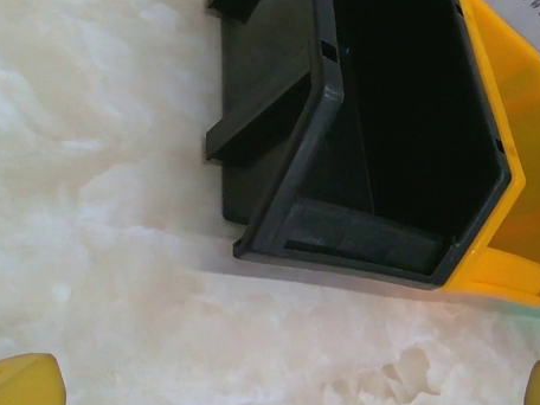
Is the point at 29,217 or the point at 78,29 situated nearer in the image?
the point at 29,217

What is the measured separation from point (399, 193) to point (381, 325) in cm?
7.1

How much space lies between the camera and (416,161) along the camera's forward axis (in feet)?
0.82

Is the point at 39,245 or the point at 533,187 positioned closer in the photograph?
the point at 39,245

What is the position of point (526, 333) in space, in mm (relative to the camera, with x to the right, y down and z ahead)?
(189, 97, 332)

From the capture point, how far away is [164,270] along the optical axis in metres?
0.18

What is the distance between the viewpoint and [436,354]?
0.26m

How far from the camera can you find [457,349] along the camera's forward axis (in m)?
0.27

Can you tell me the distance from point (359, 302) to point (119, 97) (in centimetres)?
14.8

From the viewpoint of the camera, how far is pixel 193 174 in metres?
0.20

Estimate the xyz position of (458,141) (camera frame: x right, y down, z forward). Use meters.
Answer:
(0.096, -0.031, 0.232)

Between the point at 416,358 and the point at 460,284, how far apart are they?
0.156 feet

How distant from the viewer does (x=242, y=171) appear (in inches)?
7.62

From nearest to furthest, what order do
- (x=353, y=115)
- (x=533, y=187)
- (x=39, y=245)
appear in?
(x=39, y=245) → (x=353, y=115) → (x=533, y=187)

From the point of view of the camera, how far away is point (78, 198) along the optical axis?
16.7 cm

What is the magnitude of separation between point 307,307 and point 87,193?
4.18 inches

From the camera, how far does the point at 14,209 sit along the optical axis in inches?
6.02

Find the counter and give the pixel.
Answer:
(96,219)
